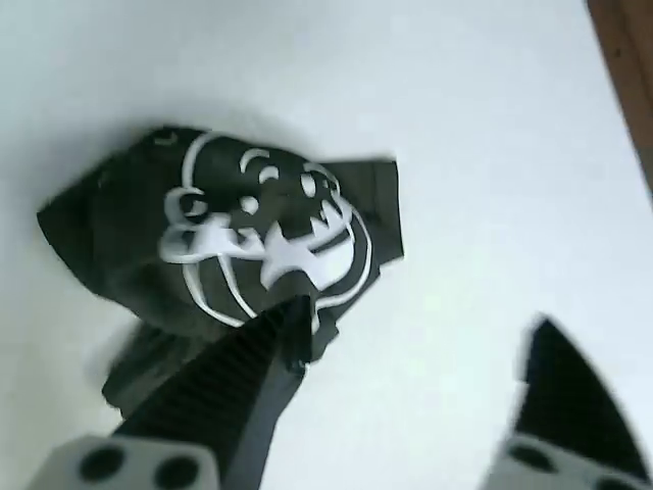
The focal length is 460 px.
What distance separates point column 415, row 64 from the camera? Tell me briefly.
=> Looks like 33.5 centimetres.
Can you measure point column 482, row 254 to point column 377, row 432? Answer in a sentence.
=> My estimate is 15.3 centimetres.
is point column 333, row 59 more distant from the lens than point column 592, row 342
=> no
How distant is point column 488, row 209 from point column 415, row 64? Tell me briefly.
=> Looks like 12.1 centimetres.
